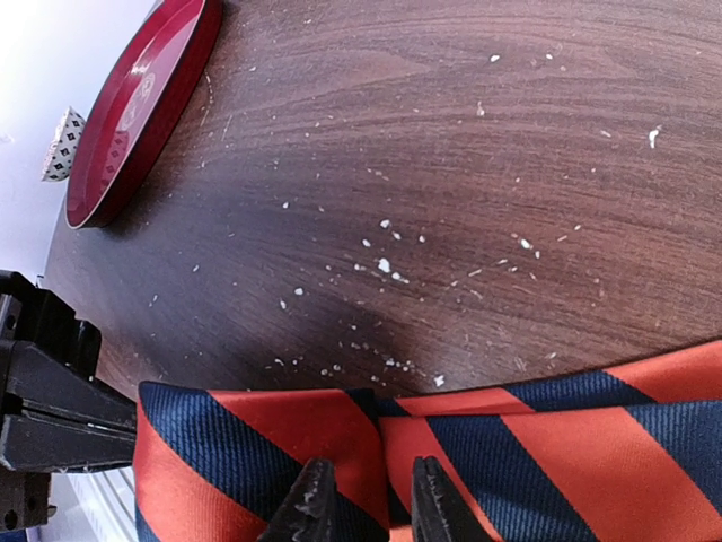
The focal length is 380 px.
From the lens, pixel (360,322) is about 136 mm away.
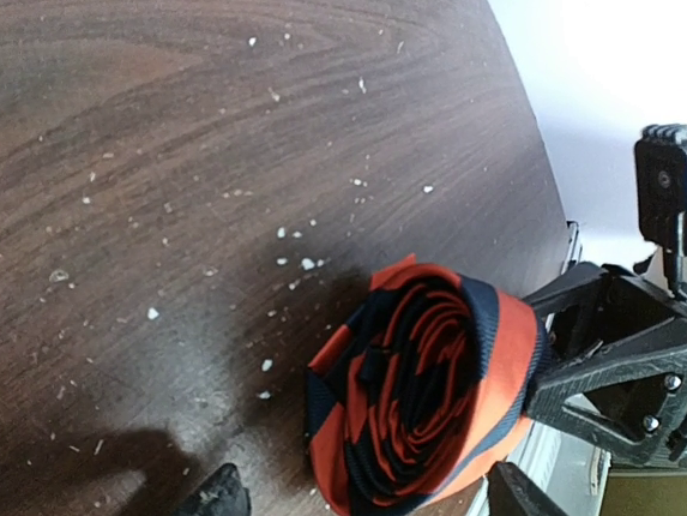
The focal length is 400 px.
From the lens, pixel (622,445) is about 126 mm away.
